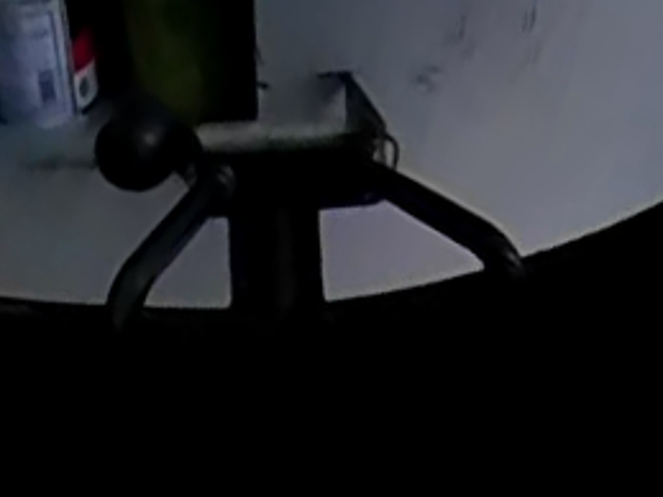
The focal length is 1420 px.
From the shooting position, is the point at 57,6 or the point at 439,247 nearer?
the point at 439,247

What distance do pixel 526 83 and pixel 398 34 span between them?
0.299 feet

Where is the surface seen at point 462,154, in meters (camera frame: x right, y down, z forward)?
(0.073, -0.053, 0.802)

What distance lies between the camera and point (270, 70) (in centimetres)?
74.2

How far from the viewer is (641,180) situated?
870 millimetres

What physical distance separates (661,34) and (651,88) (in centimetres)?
5.1

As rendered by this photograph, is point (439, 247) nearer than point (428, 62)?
Yes

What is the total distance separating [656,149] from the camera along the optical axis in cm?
84.8

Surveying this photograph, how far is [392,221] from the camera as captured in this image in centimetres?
60.0

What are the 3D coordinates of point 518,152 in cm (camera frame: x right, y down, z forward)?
(11.0, -5.7, 84.4)

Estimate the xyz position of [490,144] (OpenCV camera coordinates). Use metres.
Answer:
(0.088, -0.058, 0.792)

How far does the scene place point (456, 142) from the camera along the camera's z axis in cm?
79.2

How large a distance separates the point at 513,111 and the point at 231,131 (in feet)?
0.66

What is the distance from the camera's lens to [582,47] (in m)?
0.77

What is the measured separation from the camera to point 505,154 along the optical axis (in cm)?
83.4

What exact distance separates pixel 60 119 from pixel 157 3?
8.4 centimetres

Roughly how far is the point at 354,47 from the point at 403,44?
0.085ft

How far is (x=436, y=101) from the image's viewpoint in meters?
0.78

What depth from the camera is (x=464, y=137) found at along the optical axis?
0.79 metres

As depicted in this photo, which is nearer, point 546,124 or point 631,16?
point 631,16

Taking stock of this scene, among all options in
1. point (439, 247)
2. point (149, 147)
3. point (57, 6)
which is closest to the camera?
point (439, 247)

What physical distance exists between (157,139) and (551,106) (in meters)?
0.25

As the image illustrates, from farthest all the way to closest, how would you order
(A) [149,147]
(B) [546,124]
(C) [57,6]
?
(B) [546,124] → (C) [57,6] → (A) [149,147]
